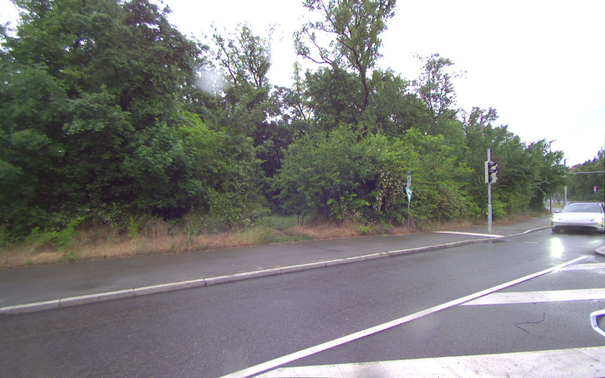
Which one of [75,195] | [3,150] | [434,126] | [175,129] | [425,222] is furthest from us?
[434,126]

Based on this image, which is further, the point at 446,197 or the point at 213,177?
the point at 446,197

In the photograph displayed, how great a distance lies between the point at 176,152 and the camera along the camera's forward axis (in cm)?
1031

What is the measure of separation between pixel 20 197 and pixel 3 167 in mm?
1391

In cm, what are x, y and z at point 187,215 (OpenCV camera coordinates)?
(-432, 84, 1136)

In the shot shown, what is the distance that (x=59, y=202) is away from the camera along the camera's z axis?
1028 centimetres

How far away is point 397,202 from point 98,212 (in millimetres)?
12587

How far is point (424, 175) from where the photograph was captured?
1808 centimetres

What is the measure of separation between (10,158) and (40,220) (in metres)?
1.90

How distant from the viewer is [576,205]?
16998 mm

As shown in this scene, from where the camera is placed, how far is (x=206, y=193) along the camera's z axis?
11.5 metres

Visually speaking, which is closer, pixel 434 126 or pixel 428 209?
pixel 428 209

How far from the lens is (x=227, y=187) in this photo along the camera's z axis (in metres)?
12.4

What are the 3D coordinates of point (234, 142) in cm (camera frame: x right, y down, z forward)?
(-305, -203, 1340)

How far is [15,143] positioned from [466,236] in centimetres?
1464

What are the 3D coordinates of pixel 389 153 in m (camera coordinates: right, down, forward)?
(3.58, -1.52, 13.06)

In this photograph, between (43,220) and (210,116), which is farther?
(210,116)

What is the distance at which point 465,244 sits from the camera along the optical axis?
33.3 feet

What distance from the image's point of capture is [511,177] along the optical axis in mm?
22356

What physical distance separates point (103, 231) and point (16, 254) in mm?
2430

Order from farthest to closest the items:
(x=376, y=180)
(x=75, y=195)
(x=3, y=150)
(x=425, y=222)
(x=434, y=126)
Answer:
(x=434, y=126) > (x=425, y=222) > (x=376, y=180) > (x=75, y=195) > (x=3, y=150)

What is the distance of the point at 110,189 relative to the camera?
10.3 meters

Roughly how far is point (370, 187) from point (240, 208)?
589 centimetres
